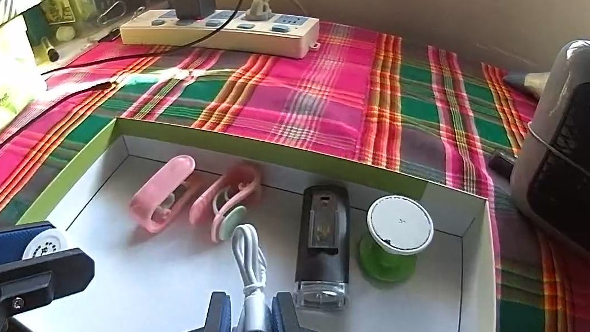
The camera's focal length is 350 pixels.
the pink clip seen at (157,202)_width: 0.027 m
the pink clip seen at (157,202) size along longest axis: 0.045 m
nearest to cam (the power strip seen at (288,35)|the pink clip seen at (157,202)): The pink clip
